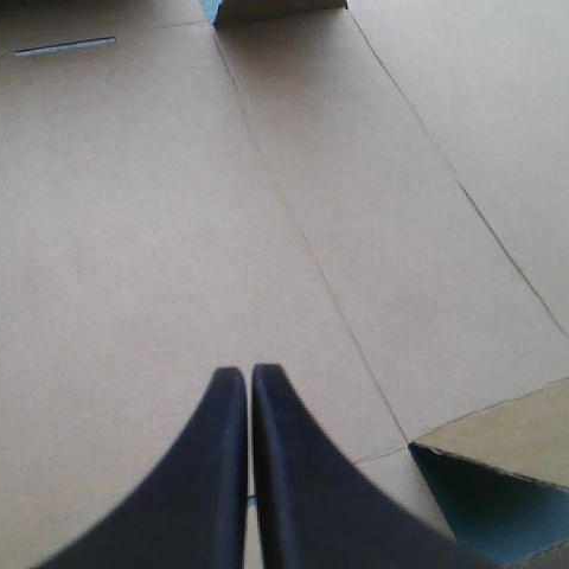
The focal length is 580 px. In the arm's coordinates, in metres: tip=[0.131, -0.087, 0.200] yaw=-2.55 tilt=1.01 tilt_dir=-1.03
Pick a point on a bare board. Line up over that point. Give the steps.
Bare board: at (166, 237)
Going straight down, the gripper lands at: (225, 544)
Gap right in the image ~ -0.030 m
Gap up in the image ~ 0.143 m
Image right, in the arm's axes = (cos(yaw), sin(yaw)) = (cos(-2.55), sin(-2.55)) = (-0.830, -0.558)
Image up, in the arm's axes = (-sin(yaw), cos(yaw)) = (0.558, -0.830)
Move = gap right * image right + gap up * image up = -0.030 * (-0.830, -0.558) + 0.143 * (0.558, -0.830) = (0.105, -0.102) m
New position = tip + move = (0.131, -0.087) + (0.105, -0.102) = (0.236, -0.189) m
Length of the move = sqrt(0.105**2 + (-0.102)**2) = 0.146 m
Lined up to begin with (within 0.02 m)? 0.146 >= 0.02, so no
